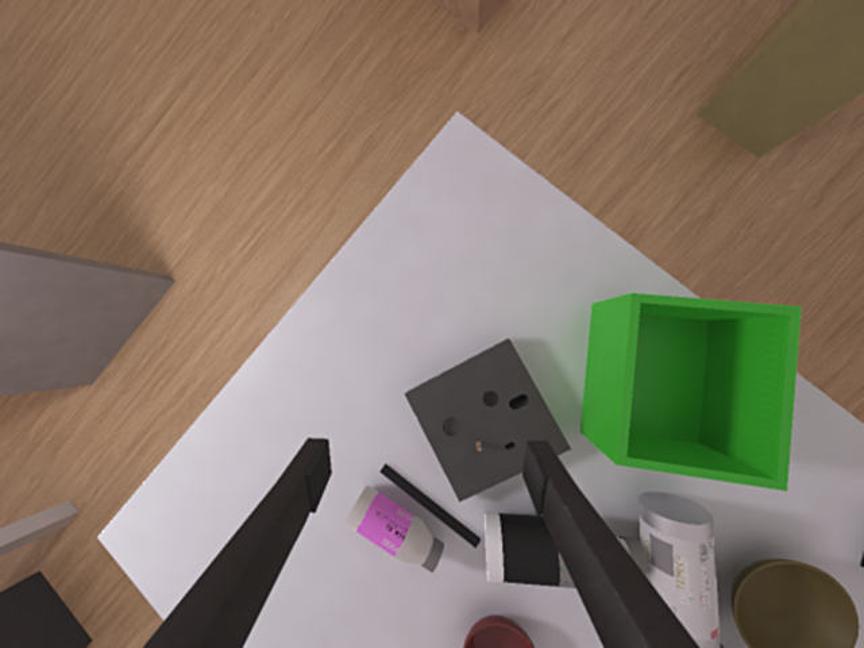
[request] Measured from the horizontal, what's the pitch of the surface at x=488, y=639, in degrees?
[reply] 0°
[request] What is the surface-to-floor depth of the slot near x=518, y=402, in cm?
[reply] 2 centimetres
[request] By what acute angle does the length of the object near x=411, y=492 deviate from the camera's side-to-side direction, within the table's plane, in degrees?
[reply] 35°
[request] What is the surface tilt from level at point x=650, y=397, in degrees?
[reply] 0°
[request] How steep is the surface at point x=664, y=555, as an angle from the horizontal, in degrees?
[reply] 47°
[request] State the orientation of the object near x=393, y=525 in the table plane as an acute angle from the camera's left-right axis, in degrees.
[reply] 29°
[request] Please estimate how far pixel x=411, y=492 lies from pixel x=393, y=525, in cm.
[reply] 4 centimetres
